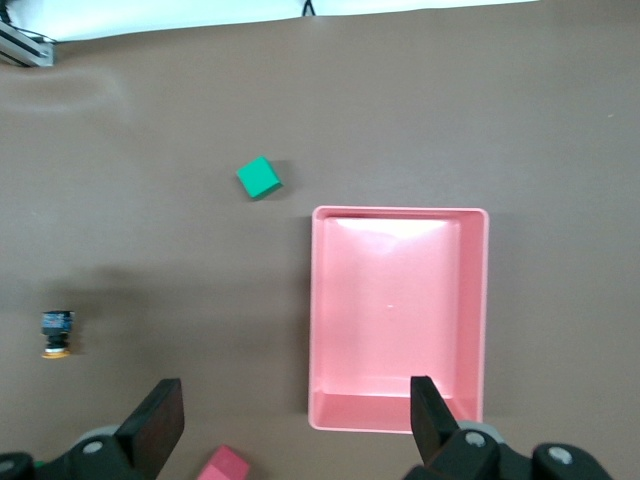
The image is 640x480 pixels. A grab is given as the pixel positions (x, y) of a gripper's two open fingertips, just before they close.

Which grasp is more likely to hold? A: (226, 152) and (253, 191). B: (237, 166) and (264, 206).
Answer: B

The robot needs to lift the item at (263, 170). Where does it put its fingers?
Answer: [[244, 190], [280, 167]]

